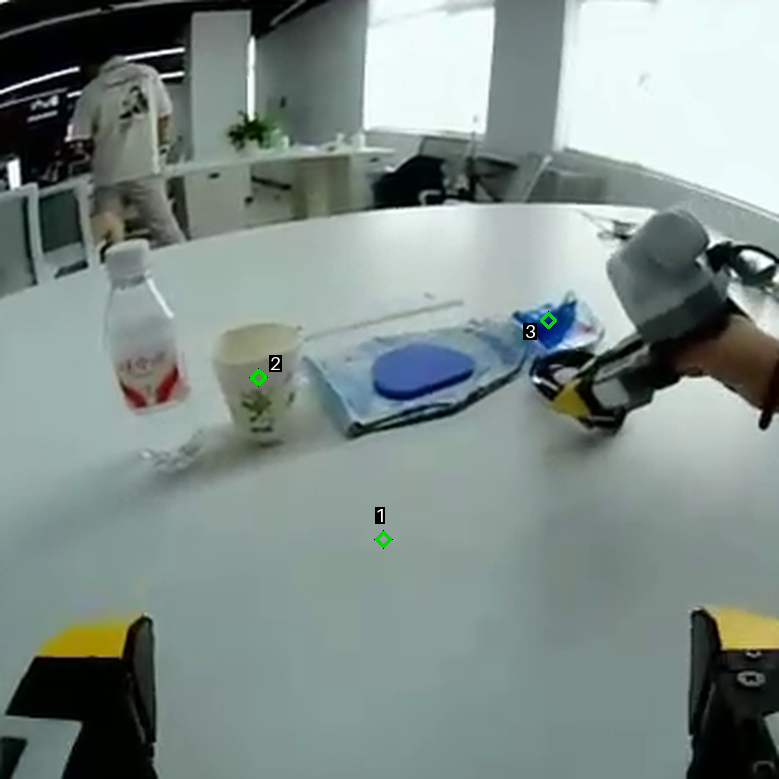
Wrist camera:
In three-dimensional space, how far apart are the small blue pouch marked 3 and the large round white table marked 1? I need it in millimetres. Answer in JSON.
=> {"result_mm": 351}
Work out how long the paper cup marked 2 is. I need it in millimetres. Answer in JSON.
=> {"result_mm": 94}
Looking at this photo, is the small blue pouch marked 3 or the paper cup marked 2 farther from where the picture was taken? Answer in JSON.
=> {"result": "small blue pouch"}
